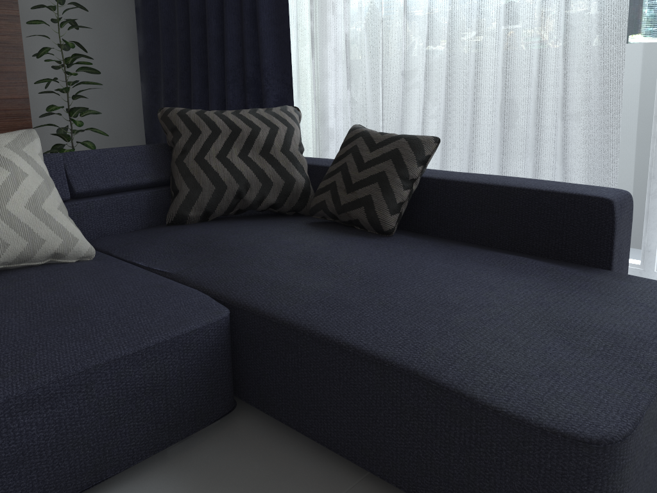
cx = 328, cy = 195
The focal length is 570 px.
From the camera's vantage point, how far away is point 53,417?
1.05 m

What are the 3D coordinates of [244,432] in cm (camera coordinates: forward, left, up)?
(136, 20, -57)

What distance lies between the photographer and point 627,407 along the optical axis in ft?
3.02

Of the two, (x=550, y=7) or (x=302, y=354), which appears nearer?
(x=302, y=354)

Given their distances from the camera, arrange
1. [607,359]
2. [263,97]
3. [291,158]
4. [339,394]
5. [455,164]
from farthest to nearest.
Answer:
[263,97] → [455,164] → [291,158] → [339,394] → [607,359]

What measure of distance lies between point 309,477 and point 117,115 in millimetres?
3497

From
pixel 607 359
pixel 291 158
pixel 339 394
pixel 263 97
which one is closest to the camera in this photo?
pixel 607 359

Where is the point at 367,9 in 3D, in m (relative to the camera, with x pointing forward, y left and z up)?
(2.81, -0.19, 0.92)

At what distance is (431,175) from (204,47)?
2248 millimetres

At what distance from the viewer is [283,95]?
128 inches

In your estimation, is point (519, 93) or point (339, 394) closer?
point (339, 394)

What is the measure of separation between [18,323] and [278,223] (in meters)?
0.98

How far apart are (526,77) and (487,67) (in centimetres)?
18

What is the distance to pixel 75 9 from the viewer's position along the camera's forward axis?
12.6 ft

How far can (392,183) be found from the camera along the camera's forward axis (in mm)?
1883

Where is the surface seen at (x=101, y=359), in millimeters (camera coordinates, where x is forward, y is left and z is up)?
(1116, 447, -323)

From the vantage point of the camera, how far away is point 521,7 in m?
2.30

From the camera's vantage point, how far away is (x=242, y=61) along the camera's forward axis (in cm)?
344

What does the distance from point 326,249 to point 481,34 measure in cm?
131

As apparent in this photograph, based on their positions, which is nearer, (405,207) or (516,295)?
(516,295)

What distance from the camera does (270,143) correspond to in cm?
221

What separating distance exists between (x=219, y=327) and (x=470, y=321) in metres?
0.57

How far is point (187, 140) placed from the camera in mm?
2164
